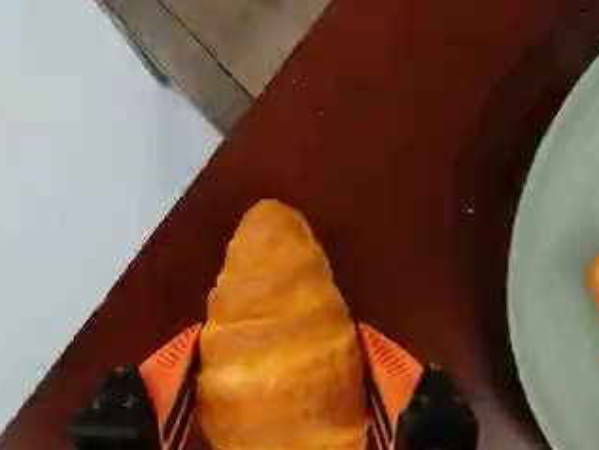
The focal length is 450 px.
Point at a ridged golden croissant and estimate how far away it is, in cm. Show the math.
Position in the image: (282, 362)
Opposite edges: (199, 380), (361, 380)
Size in pixels = 361 - 199 = 162 px
Physical size: about 5.9 cm
Distance = focal length * physical size / size in pixels = 450 * 5.9 / 162 = 16.4 cm
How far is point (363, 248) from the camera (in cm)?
19.6
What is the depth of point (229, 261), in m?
0.173
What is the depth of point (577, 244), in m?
0.190
